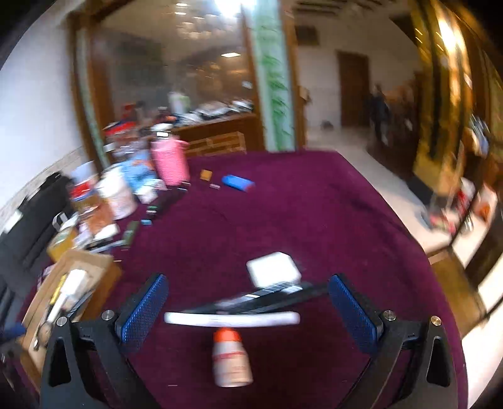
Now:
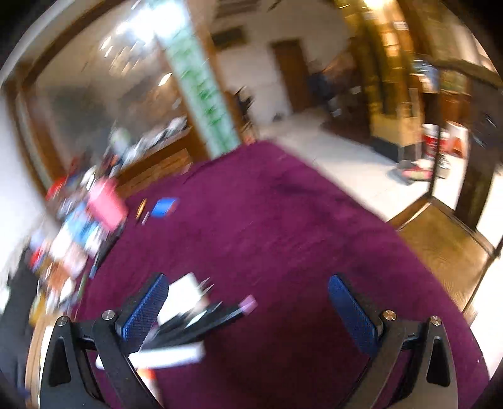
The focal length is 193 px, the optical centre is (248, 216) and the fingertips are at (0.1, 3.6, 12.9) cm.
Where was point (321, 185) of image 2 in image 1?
[386, 210]
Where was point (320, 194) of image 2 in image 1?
[383, 218]
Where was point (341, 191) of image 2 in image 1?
[401, 222]
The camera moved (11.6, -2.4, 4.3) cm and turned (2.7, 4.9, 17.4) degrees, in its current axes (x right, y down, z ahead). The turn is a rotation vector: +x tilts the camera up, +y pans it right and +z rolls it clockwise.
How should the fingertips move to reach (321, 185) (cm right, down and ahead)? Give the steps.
Same point in image 1: (386, 210)
Lens distortion: too large to triangulate
Depth by eye ≈ 29.4 cm
Right of the camera ≈ 11.8 cm
Down from the camera ≈ -5.1 cm
From the fingertips = (right, down, depth) - fingertips = (11.8, -5.1, 29.4) - (0.1, 3.6, 12.9) = (11.7, -8.7, 16.5) cm
If I closed now, would that point be between the fingertips? no
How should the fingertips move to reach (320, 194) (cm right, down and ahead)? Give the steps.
Same point in image 1: (383, 218)
Lens distortion: too large to triangulate
Depth by eye ≈ 27.8 cm
Right of the camera ≈ 11.0 cm
Down from the camera ≈ -3.4 cm
From the fingertips = (right, down, depth) - fingertips = (11.0, -3.4, 27.8) - (0.1, 3.6, 12.9) = (10.9, -7.0, 14.9) cm
If I closed now, would that point be between the fingertips? no
